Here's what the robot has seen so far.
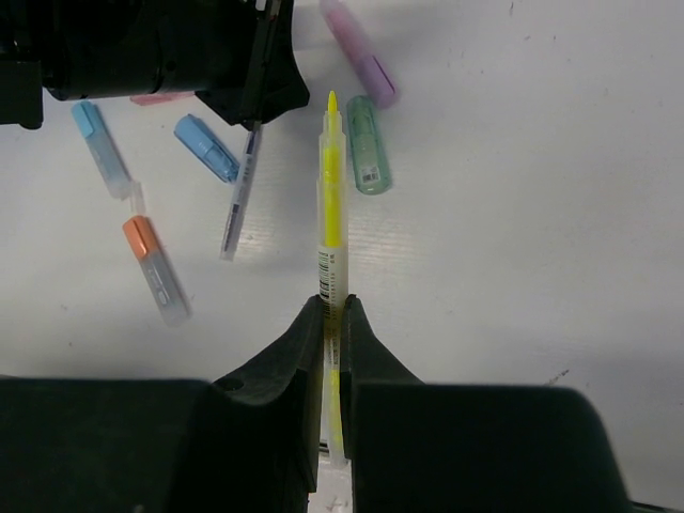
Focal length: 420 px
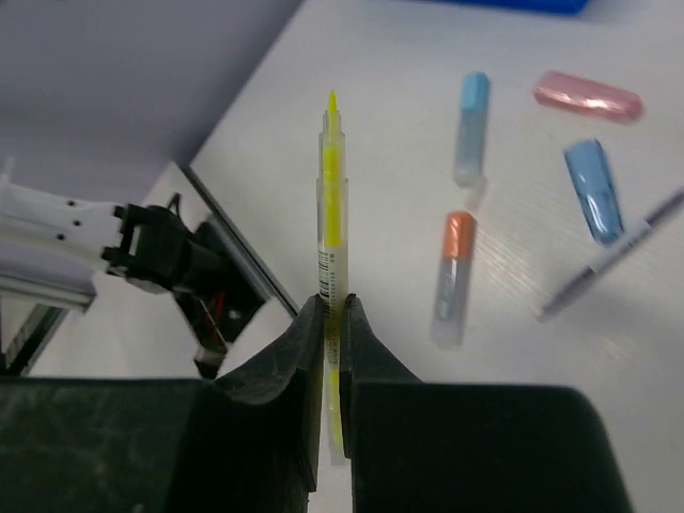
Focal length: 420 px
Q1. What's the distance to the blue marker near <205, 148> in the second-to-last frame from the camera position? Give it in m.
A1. 0.395

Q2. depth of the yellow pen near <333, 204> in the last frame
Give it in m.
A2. 0.132

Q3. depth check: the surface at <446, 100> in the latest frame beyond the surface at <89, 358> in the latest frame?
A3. no

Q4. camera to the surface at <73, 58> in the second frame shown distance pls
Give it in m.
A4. 0.584

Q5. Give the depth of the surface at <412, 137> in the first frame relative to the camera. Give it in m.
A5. 0.353

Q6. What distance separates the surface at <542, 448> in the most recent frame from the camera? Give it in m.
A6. 0.030

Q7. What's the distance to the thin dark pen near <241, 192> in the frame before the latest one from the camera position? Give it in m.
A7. 0.390

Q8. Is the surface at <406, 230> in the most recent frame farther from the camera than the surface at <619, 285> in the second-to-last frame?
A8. yes

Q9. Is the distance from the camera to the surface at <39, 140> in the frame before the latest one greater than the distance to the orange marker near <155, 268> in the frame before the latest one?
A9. yes

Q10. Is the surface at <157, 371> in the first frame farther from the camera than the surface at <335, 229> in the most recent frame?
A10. yes

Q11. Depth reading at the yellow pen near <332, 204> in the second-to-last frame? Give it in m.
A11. 0.132

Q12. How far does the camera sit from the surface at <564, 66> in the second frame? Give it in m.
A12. 0.373

